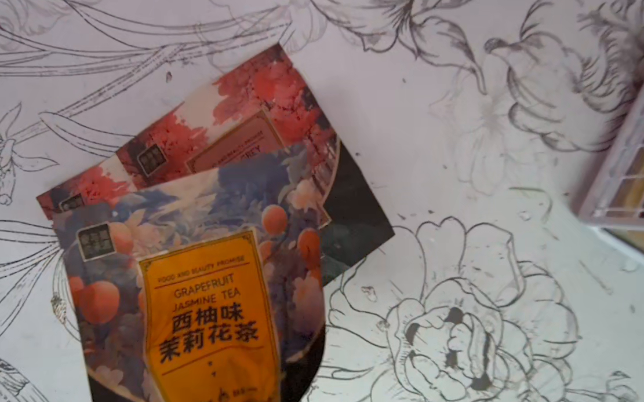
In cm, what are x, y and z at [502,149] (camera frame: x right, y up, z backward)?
(7.3, 1.9, -17.8)

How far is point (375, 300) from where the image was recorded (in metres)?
0.168

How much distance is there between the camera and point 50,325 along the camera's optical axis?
0.477 feet

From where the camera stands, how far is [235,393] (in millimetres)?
92

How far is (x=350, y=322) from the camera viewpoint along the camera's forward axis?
165mm

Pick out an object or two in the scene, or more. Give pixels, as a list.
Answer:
- tea bag [208, 318]

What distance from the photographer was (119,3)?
0.155 m

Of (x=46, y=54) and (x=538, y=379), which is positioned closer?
(x=46, y=54)

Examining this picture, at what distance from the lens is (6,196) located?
14.5cm

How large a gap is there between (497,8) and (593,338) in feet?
0.448

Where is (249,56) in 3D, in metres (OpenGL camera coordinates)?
(-0.032, 0.056, -0.163)

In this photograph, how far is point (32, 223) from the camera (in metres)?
0.146

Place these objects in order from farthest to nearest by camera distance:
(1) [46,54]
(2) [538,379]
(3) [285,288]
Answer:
(2) [538,379] > (1) [46,54] > (3) [285,288]

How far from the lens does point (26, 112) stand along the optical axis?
0.483 ft

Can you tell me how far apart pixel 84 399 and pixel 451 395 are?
0.511ft

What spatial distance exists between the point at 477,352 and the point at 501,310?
1.9 cm

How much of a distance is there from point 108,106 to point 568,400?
22.7 centimetres

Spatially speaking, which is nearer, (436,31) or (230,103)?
(230,103)
